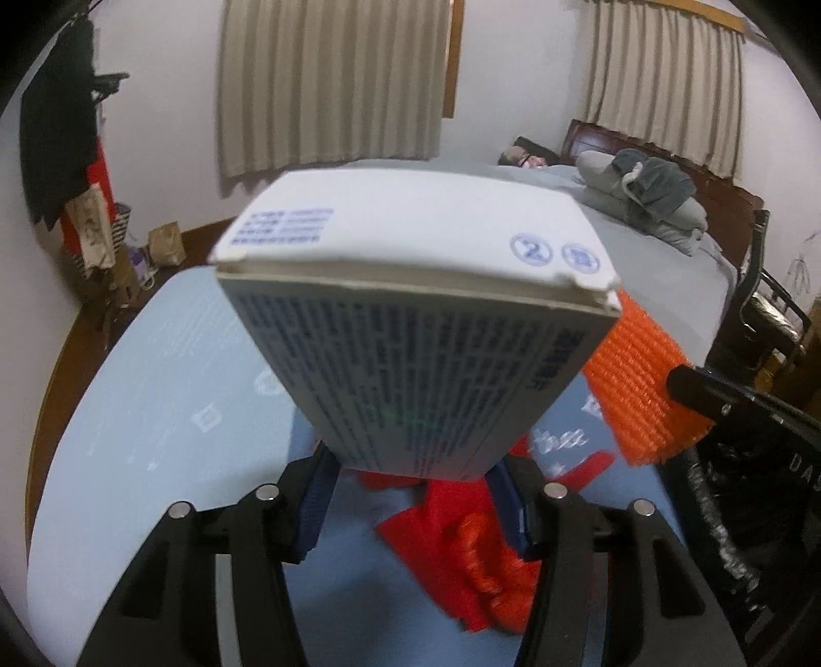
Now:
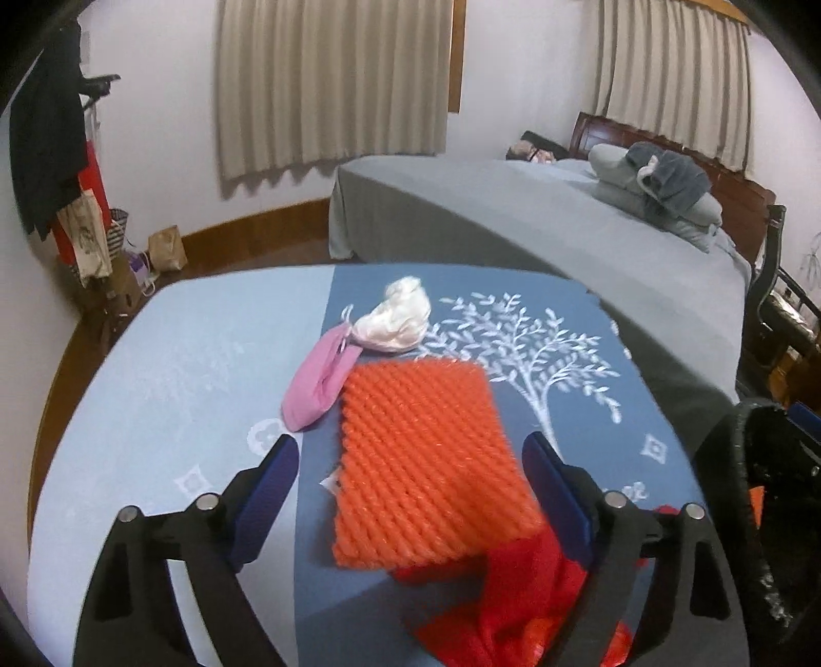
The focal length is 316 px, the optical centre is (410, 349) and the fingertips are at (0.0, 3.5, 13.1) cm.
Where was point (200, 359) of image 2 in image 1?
[214, 323]
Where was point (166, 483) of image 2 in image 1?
[185, 418]
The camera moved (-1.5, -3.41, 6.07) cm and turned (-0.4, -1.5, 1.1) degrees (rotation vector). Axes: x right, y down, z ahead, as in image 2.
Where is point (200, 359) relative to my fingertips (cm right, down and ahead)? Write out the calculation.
Same point in image 1: (214, 323)
Lens distortion: too large to triangulate
Depth by eye ≈ 24.3 cm
Right of the camera ≈ -19.2 cm
Down from the camera ≈ 0.9 cm
Offset = (right, down, depth) - fingertips = (-19.2, 0.9, 24.3) - (0.0, 3.5, 13.1) = (-19.2, -2.6, 11.2) cm
Would the fingertips close on that exact spot? no
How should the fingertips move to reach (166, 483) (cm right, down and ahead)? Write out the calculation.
Same point in image 1: (185, 418)
Lens distortion: too large to triangulate
Depth by eye ≈ 15.4 cm
Right of the camera ≈ -16.8 cm
Down from the camera ≈ 9.2 cm
Offset = (right, down, depth) - fingertips = (-16.8, 9.2, 15.4) - (0.0, 3.5, 13.1) = (-16.8, 5.7, 2.3) cm
Would the fingertips close on that exact spot? no
